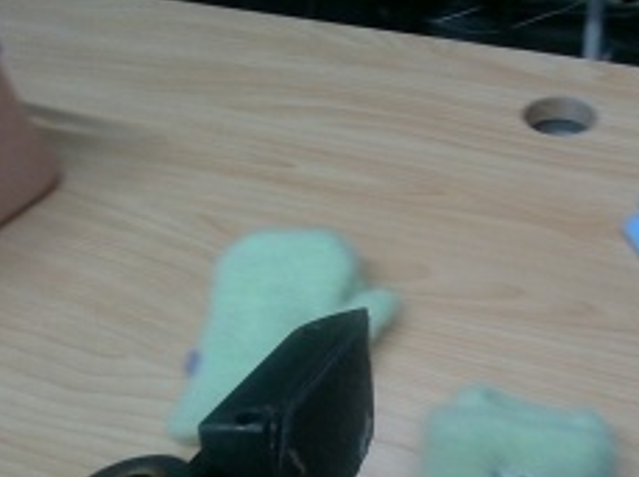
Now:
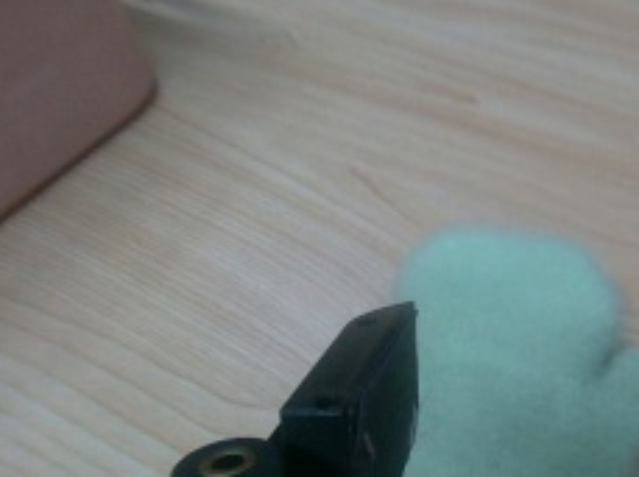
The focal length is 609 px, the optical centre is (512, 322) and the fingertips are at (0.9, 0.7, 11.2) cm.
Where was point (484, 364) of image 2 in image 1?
[267, 305]
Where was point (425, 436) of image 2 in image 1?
[226, 349]
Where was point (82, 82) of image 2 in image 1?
[3, 172]
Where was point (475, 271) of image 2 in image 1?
[265, 255]
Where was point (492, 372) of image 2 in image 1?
[271, 309]
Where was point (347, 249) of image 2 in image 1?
[193, 262]
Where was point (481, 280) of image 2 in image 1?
[268, 259]
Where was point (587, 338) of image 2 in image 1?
[331, 283]
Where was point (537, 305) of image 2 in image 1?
[301, 268]
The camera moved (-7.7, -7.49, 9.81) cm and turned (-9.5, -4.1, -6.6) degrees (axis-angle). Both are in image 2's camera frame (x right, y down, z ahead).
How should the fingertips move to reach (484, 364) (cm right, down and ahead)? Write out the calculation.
Same point in image 1: (267, 305)
Lens distortion: small
With the camera's turn undone = (267, 305) rotated by (9.5, 4.1, 6.6) degrees = (321, 179)
Parallax in y = 179 - 364 = -185 px
Pixels from centre = 179 - 322 = -143 px
Depth = (focal length * move down - pixels from centre * move ahead) / parallax = (609 * (-7.49) - (-143) * 9.81) / (-185) = (-4561.41 - (-1402.83)) / (-185) = -3158.58 / (-185) = 17.1 cm
Right of the camera = (x - centre x) * depth / focal length = (484 - 512) * 17.1 / 609 = -0.8 cm
Down from the camera = (y - centre y) * depth / focal length = (364 - 322) * 17.1 / 609 = 1.2 cm
Offset = (right, down, depth) - fingertips = (-0.8, 1.2, 17.1) - (0.9, 0.7, 11.2) = (-1.7, 0.5, 5.9) cm
Between the fingers? no
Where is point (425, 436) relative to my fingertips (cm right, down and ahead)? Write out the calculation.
Same point in image 1: (226, 349)
Lens distortion: small
With the camera's turn undone = (226, 349) rotated by (9.5, 4.1, 6.6) degrees = (279, 218)
Parallax in y = 218 - 436 = -218 px
Pixels from centre = 218 - 322 = -104 px
Depth = (focal length * move down - pixels from centre * move ahead) / parallax = (609 * (-7.49) - (-104) * 9.81) / (-218) = (-4561.41 - (-1020.24)) / (-218) = -3541.17 / (-218) = 16.2 cm
Right of the camera = (x - centre x) * depth / focal length = (425 - 512) * 16.2 / 609 = -2.3 cm
Down from the camera = (y - centre y) * depth / focal length = (436 - 322) * 16.2 / 609 = 3.0 cm
Offset = (right, down, depth) - fingertips = (-2.3, 3.0, 16.2) - (0.9, 0.7, 11.2) = (-3.2, 2.3, 5.0) cm
Between the fingers? no
